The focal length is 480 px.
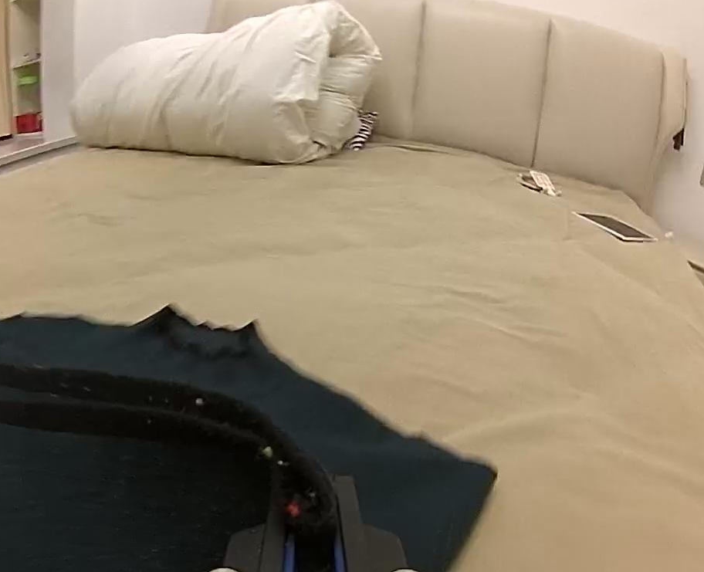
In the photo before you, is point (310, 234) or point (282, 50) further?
point (282, 50)

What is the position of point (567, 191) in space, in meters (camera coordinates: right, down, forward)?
(0.683, -0.319, 1.384)

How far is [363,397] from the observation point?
0.372m

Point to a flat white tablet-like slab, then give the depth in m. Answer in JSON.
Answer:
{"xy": [615, 226], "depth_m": 1.093}

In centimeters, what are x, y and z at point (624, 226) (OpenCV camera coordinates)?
(73.3, -18.7, 112.6)

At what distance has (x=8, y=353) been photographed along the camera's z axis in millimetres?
341

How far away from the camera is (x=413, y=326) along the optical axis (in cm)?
48.7

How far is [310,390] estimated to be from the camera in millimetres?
340

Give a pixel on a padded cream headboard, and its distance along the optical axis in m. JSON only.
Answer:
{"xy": [480, 64], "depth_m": 1.648}

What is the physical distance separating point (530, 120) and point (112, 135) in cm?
145.8

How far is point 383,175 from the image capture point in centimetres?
121.1

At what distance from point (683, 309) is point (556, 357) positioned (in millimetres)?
387

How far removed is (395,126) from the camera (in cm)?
179.9

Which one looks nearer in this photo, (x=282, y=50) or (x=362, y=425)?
(x=362, y=425)

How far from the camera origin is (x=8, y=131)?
2.168 m

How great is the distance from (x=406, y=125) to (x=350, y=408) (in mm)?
1647

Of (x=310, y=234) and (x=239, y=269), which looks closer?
(x=239, y=269)

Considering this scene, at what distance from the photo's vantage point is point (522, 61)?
5.257 ft

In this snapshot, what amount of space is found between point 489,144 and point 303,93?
2.773 feet
